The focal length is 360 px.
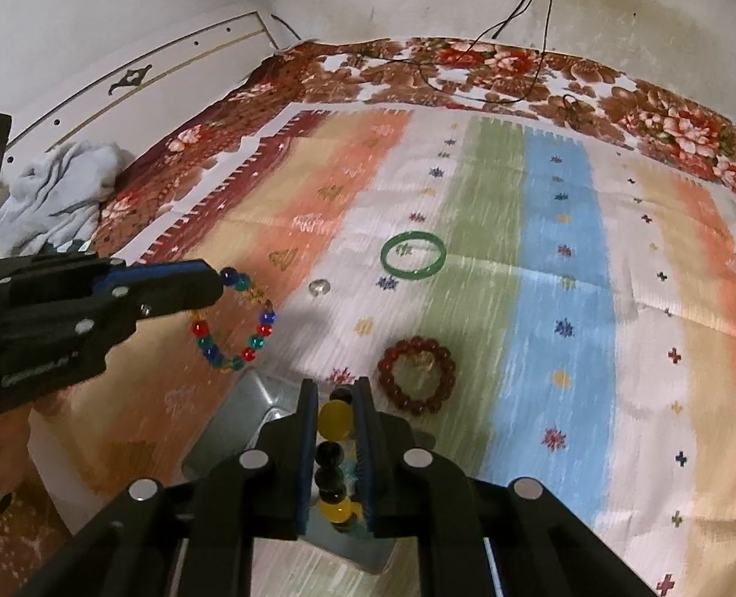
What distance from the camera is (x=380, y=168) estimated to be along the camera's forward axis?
52.6 centimetres

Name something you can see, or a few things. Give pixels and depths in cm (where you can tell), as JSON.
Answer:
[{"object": "crumpled pale cloth", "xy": [58, 196], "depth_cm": 44.8}, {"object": "multicoloured bead bracelet", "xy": [234, 325]}, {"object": "dark red bead bracelet", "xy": [416, 374]}, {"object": "bedspread", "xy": [559, 336], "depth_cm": 31.2}, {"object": "shiny box", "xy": [244, 423], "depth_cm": 24.5}, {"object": "green bangle", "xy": [413, 255]}]

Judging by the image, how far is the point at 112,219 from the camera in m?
0.514

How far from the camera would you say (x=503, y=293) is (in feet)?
1.155

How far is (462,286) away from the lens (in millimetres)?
364

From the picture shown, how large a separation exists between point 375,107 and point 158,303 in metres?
0.708

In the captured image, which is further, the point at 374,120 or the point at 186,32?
the point at 186,32

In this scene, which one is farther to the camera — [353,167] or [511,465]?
[353,167]

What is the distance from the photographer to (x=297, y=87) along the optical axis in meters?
0.820

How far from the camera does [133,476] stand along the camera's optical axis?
24.2 cm

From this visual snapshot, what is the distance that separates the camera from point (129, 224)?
0.499 meters

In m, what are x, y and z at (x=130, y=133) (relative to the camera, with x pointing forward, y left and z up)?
(0.692, 0.593, 0.428)

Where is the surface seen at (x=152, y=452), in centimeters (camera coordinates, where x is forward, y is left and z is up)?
(25.8, 19.2, -14.0)

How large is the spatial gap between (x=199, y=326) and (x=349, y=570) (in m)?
0.197

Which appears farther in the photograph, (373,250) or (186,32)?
(186,32)

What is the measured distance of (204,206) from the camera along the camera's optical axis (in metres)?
0.516

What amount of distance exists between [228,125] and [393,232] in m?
0.555

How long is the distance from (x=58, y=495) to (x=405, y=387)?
374 millimetres
